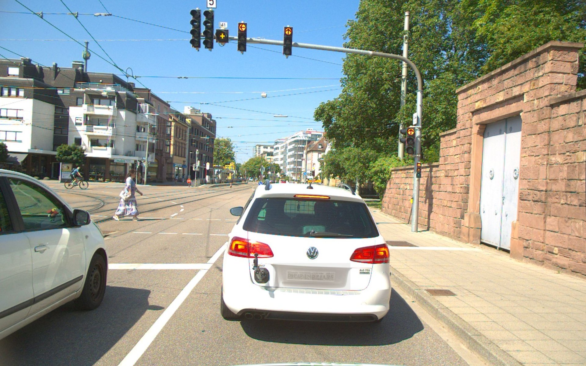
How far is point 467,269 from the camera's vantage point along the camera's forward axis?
8193mm

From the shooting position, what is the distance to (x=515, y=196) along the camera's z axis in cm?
1073

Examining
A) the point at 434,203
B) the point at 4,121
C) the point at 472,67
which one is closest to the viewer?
the point at 434,203

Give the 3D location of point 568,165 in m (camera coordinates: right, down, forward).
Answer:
(4.56, -0.23, 8.30)

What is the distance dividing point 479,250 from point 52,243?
9.23 m

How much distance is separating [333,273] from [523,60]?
7.50 meters

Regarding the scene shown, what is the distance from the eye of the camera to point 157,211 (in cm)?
2106

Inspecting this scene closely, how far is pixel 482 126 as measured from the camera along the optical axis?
40.3 ft

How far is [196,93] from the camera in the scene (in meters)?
43.1

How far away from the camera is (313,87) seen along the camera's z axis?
42823mm

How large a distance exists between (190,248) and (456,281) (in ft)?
18.2

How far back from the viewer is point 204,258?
356 inches

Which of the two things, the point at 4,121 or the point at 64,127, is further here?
the point at 64,127

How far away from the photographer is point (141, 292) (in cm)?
637

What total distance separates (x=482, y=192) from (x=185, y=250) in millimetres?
7461

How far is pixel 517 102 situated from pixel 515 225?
2.47 metres

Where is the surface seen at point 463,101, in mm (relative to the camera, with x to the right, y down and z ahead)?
(4468, -2023, 13291)

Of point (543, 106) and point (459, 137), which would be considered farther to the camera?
point (459, 137)

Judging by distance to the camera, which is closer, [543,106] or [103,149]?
[543,106]

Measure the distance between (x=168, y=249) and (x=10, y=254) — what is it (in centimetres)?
642

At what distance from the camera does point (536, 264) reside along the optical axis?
8.98m

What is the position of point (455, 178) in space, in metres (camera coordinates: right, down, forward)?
(4.36, -0.05, 13.63)

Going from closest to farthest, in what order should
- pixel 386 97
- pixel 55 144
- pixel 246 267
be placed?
pixel 246 267 → pixel 386 97 → pixel 55 144
